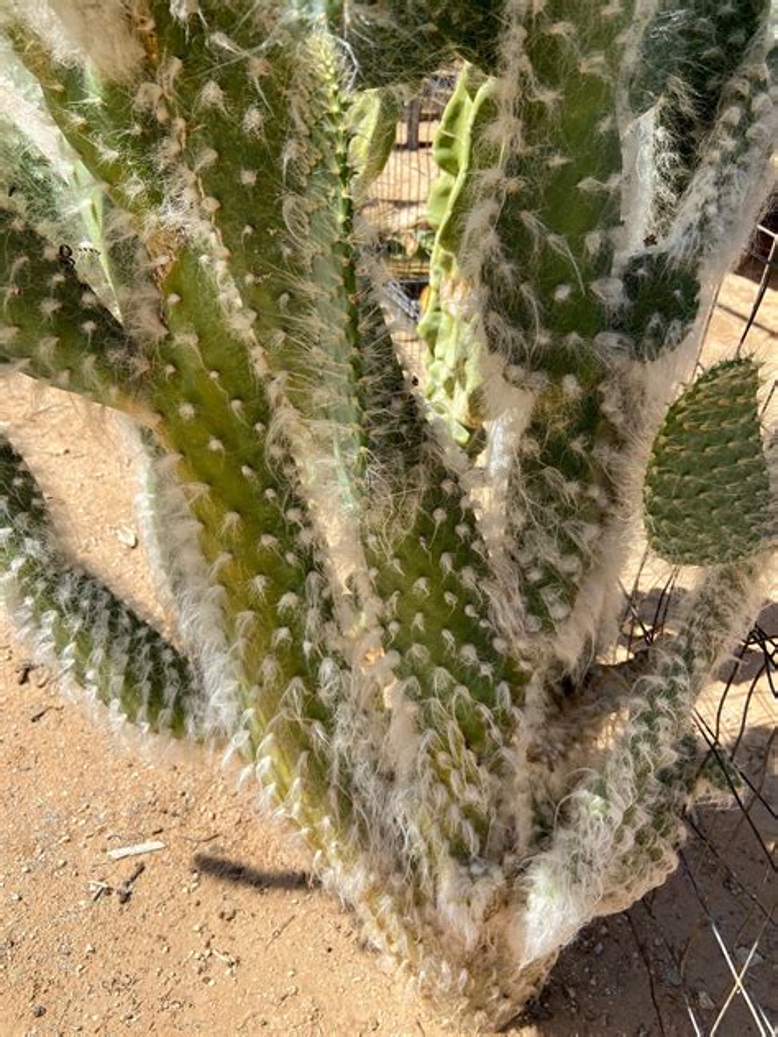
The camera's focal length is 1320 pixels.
(1) Give your best guess for how wide the cactus segment at (x=711, y=473) is. Measure in inches. Round it. Reply in plain English.
Solution: The cactus segment at (x=711, y=473) is roughly 3 inches across.
(2) Where along the depth axis is the cactus segment at (x=711, y=473), counting from the camera? Measure in inches. Round it. Reply in plain English.
Solution: The image puts the cactus segment at (x=711, y=473) at a depth of 32 inches.
(3) Okay, and how long is the cactus segment at (x=711, y=473)? Measure in inches. Round it. Reply in plain English.
Solution: Judging from the image, the cactus segment at (x=711, y=473) is about 5 inches long.
